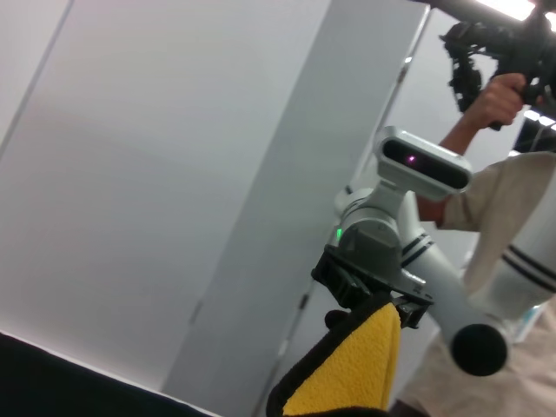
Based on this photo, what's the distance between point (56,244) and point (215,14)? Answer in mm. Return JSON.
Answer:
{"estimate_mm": 463}
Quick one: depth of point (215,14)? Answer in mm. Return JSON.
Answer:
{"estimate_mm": 878}
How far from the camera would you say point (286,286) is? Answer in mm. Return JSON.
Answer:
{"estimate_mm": 962}
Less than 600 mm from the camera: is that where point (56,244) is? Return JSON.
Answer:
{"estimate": false}
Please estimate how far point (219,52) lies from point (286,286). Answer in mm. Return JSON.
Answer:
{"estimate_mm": 425}
